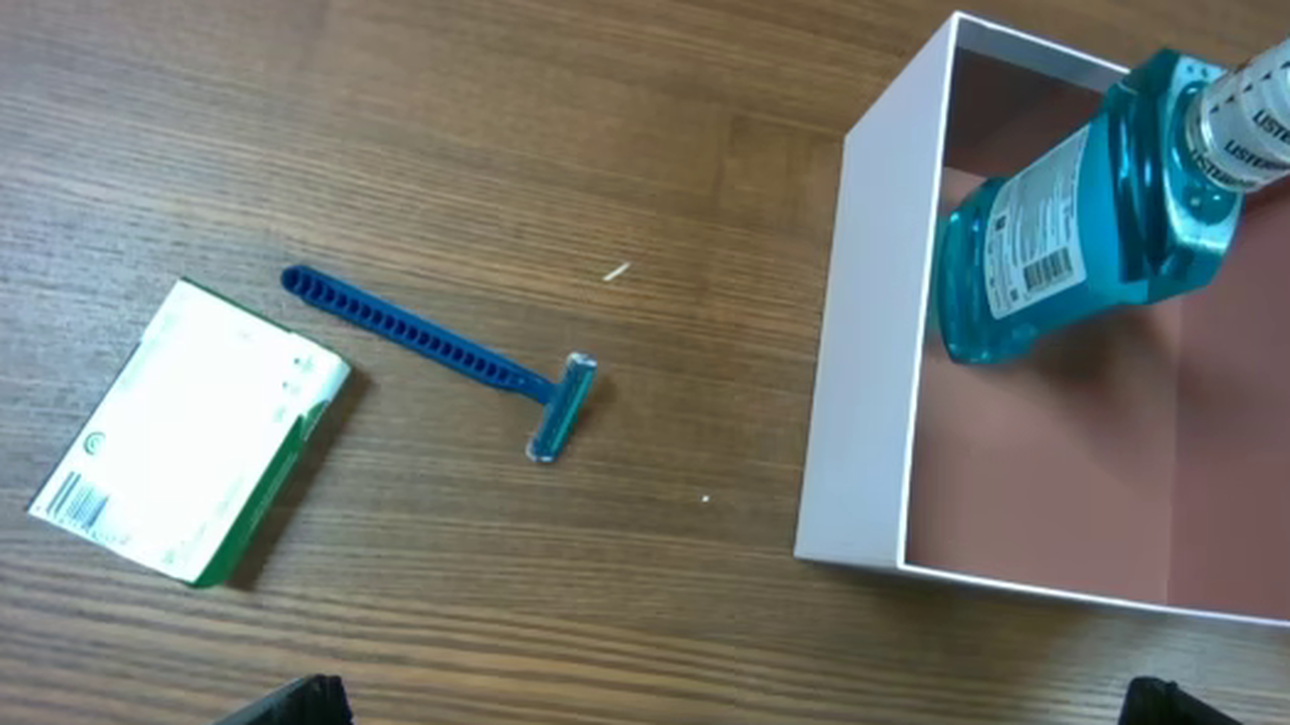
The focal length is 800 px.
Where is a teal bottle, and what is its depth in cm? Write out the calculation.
Location: (1082, 237)
Endpoints: (1095, 117), (1215, 273)
Span in pixels = sqrt((1215 - 1095)**2 + (273 - 117)**2) = 197 px
Actual span ~ 6.4 cm
Depth = focal length * actual span / span in pixels = 800 * 6.4 / 197 = 26.0 cm
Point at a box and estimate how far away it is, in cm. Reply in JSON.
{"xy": [1131, 470], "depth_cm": 37.6}
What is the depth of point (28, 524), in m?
0.261
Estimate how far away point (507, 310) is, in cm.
31.0
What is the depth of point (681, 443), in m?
0.321
